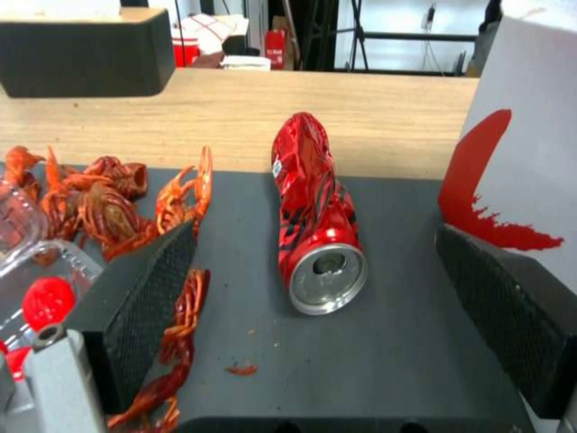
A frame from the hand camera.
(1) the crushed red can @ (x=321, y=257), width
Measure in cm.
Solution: I'd estimate 5.6 cm.
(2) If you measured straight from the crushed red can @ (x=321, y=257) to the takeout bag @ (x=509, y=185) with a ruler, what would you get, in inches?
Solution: Straight line: 4.5 in.
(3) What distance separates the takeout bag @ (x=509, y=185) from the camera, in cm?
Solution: Around 16.6 cm.
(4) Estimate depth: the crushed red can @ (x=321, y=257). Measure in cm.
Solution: It's 19.1 cm away.
